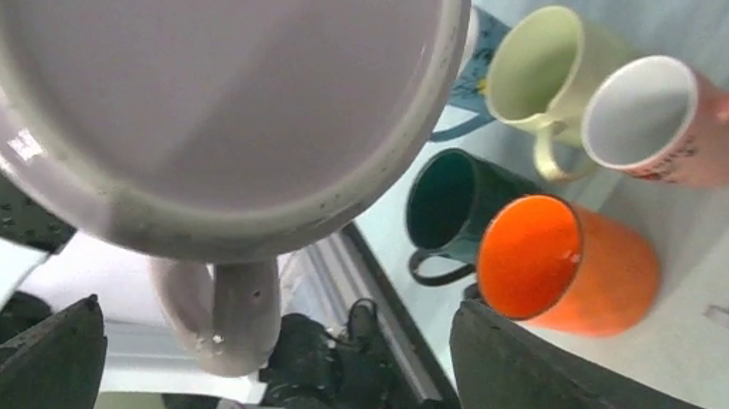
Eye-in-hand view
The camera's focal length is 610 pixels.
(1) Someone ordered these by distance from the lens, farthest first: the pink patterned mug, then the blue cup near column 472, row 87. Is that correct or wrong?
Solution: wrong
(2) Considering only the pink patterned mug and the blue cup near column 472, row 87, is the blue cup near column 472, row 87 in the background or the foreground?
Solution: the background
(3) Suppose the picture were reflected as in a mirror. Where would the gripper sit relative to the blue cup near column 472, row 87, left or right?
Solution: right
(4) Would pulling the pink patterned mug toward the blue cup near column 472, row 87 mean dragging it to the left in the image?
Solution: yes
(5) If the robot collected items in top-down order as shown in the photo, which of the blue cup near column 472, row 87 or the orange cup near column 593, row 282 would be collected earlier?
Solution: the blue cup
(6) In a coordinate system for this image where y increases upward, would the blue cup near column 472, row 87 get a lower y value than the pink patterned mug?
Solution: no
